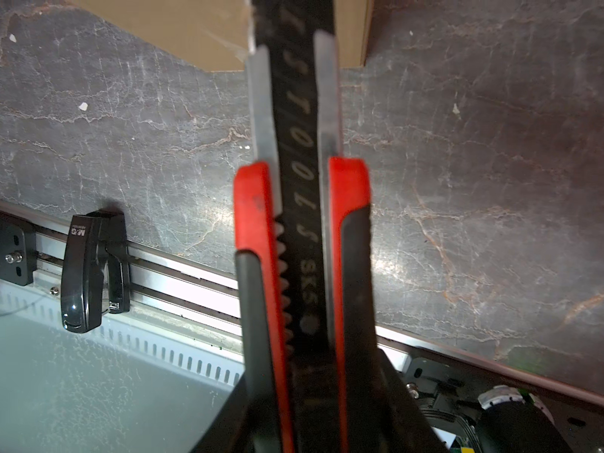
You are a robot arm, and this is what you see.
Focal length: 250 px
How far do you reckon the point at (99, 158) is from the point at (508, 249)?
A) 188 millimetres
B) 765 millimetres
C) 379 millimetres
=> C)
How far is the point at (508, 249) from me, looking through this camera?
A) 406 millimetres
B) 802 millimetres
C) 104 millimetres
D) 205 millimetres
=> D)
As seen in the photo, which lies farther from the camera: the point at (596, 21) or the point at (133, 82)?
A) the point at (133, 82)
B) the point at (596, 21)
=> A)
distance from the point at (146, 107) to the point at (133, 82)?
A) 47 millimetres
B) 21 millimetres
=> B)
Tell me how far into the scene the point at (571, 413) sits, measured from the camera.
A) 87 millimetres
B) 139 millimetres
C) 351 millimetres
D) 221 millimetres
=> D)
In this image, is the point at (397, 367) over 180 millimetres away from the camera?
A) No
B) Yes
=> B)
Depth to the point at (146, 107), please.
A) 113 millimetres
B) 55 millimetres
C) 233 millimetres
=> C)
